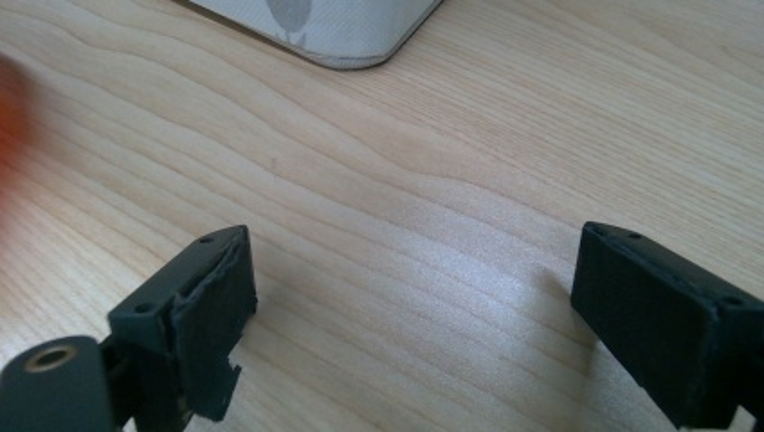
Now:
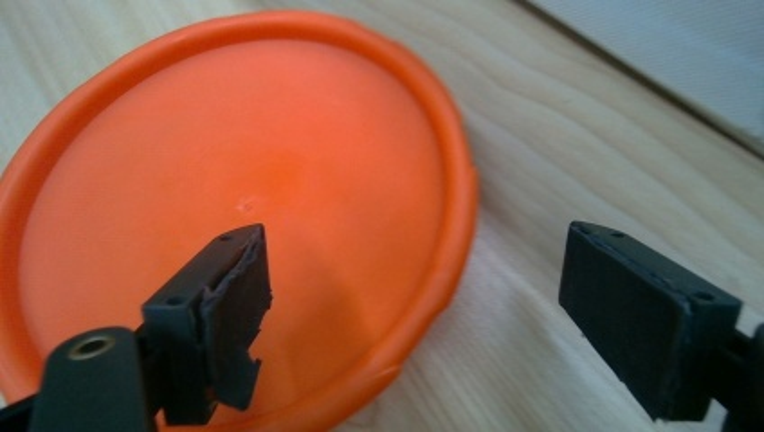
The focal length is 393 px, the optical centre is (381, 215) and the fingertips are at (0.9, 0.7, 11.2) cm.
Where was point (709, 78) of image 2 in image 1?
out of view
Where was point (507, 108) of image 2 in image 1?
[91, 62]
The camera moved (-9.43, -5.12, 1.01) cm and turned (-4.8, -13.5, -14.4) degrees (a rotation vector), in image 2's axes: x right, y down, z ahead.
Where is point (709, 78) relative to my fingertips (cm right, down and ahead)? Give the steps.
In image 1: out of view, so can't triangulate
Estimated depth ≈ 12.1 cm
Right of the camera = (x − centre x) × depth ÷ focal length = (709 − 381) × 12.1 ÷ 393 = 10.1 cm
Down from the camera = (y − centre y) × depth ÷ focal length = (78 − 215) × 12.1 ÷ 393 = -4.2 cm
From the fingertips = (right, down, depth) − fingertips = (10.1, -4.2, 12.1) − (0.9, 0.7, 11.2) = (9.2, -4.9, 0.9) cm
Between the fingers? no
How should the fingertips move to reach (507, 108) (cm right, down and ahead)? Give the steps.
In image 1: (91, 62)
Lens distortion: small
With the camera's turn undone = (91, 62) rotated by (4.8, 13.5, 14.4) degrees = (250, -8)
Parallax in x = 250 − 507 = -257 px
Pixels from centre = 250 − 381 = -131 px
Depth = (focal length × move right − pixels from centre × move ahead) ÷ parallax = (393 × (-9.43) − (-131) × 1.01) ÷ (-257) = (-3705.99 − (-132.31)) ÷ (-257) = -3573.68 ÷ (-257) = 13.9 cm
Right of the camera = (x − centre x) × depth ÷ focal length = (507 − 381) × 13.9 ÷ 393 = 4.5 cm
Down from the camera = (y − centre y) × depth ÷ focal length = (108 − 215) × 13.9 ÷ 393 = -3.8 cm
From the fingertips = (right, down, depth) − fingertips = (4.5, -3.8, 13.9) − (0.9, 0.7, 11.2) = (3.6, -4.5, 2.7) cm
Between the fingers? no
